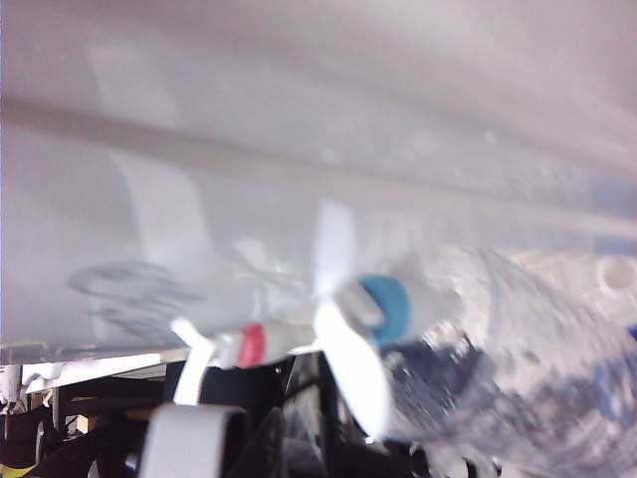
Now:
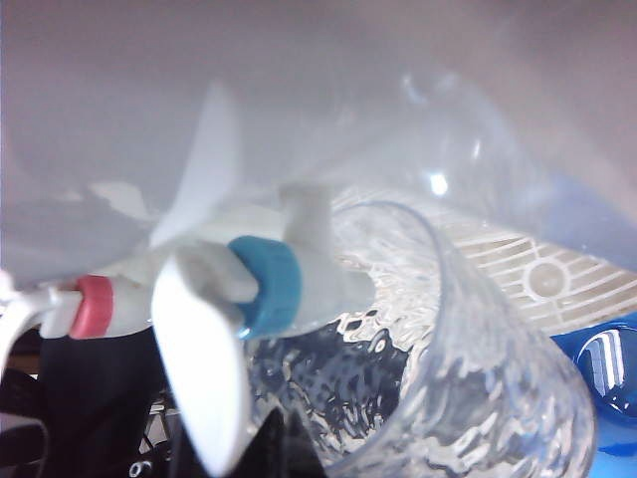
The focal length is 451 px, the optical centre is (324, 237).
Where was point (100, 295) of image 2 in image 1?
[256, 333]
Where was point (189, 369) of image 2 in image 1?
[350, 361]
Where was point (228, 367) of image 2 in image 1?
[374, 356]
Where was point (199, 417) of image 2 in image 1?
[362, 387]
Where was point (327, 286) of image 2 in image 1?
[423, 302]
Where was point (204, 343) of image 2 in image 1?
[356, 343]
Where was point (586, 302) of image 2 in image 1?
out of view
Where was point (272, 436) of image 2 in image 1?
on the gripper
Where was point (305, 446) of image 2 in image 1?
on the gripper
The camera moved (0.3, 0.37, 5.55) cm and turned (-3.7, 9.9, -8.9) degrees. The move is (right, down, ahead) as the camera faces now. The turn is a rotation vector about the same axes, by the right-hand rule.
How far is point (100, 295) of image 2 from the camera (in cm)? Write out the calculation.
Same point in image 1: (256, 333)
Lens distortion: small
With the camera's turn undone = (256, 333) rotated by (3.7, -9.9, 8.9) degrees = (162, 288)
Parallax in x = 162 - 100 = 62 px
Pixels from centre = 162 - 324 = -162 px
Depth = (focal length · move right - pixels from centre · move ahead) / parallax = (451 · 0.3 - (-162) · 5.55) / 62 = (135.3 - (-899.1)) / 62 = 1034.4 / 62 = 16.7 cm
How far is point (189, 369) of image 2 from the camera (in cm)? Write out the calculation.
Same point in image 1: (350, 361)
Lens distortion: small
With the camera's turn undone = (350, 361) rotated by (3.7, -9.9, 8.9) degrees = (255, 328)
Parallax in x = 255 - 189 = 66 px
Pixels from centre = 255 - 324 = -69 px
Depth = (focal length · move right - pixels from centre · move ahead) / parallax = (451 · 0.3 - (-69) · 5.55) / 66 = (135.3 - (-382.95)) / 66 = 518.25 / 66 = 7.9 cm
